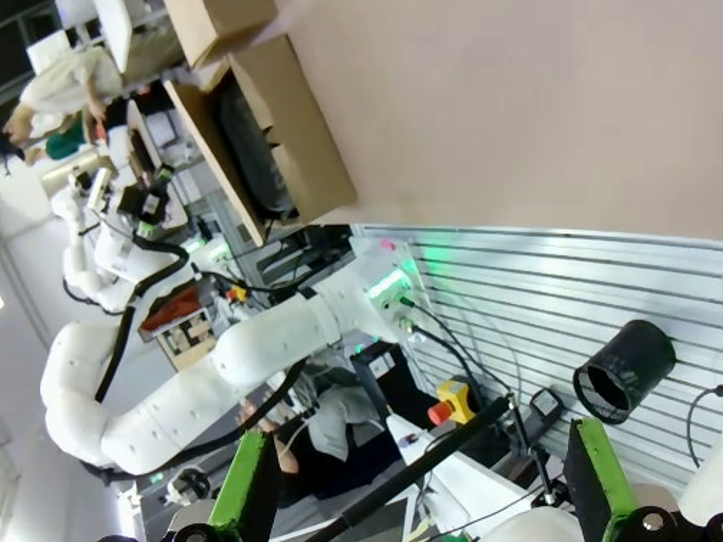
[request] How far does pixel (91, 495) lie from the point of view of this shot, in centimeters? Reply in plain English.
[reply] In this image, the depth of pixel (91, 495) is roughly 343.2 centimeters.
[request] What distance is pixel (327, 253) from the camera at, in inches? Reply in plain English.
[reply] Relative to the camera, pixel (327, 253) sits at a depth of 119.9 inches.
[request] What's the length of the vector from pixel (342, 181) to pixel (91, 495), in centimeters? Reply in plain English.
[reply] Pixel (342, 181) and pixel (91, 495) sit about 391.1 centimeters from each other.
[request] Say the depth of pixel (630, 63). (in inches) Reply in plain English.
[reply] Looking through the camera, pixel (630, 63) is about 11.0 inches away.
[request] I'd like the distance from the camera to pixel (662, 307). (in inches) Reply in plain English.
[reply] The depth of pixel (662, 307) is 19.9 inches.
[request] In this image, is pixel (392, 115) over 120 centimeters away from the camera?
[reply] No.
